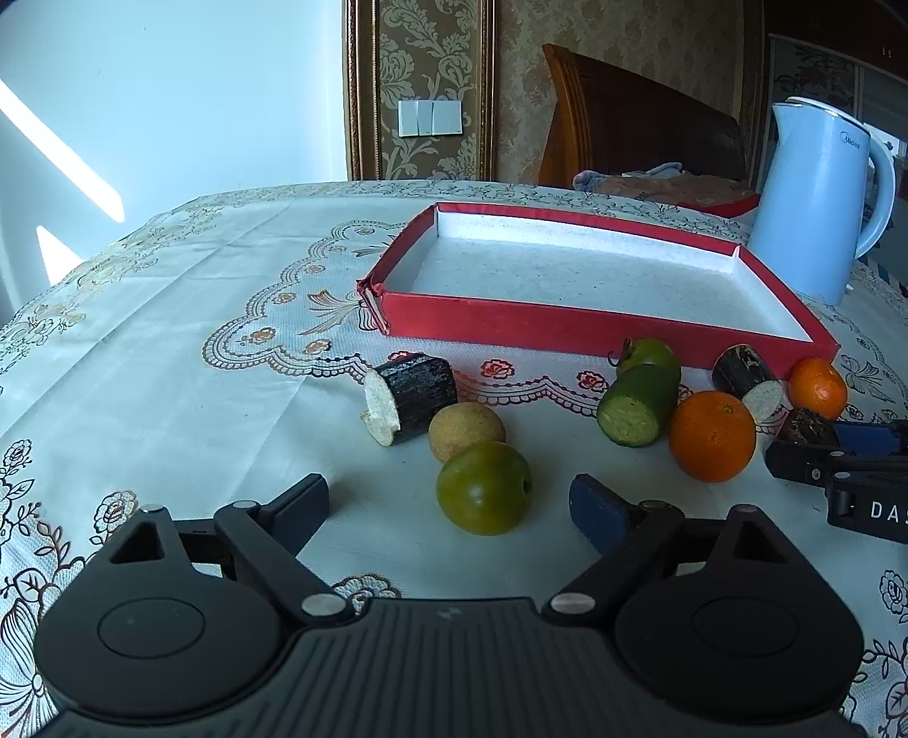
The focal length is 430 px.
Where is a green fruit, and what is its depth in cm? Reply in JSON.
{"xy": [483, 485], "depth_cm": 13.6}
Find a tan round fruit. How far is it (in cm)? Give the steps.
Position in the image: (458, 426)
Endpoints: (428, 440), (497, 416)
Apparent size = sqrt((497 - 428)**2 + (440 - 416)**2) = 73 px
True size ~ 2.9 cm
Distance = focal length * true size / apparent size = 430 * 2.9 / 73 = 17.1 cm
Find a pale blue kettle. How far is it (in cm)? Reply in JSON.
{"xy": [802, 255], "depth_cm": 34.1}
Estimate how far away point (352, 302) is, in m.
0.286
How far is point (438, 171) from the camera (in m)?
0.969
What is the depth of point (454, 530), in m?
0.149
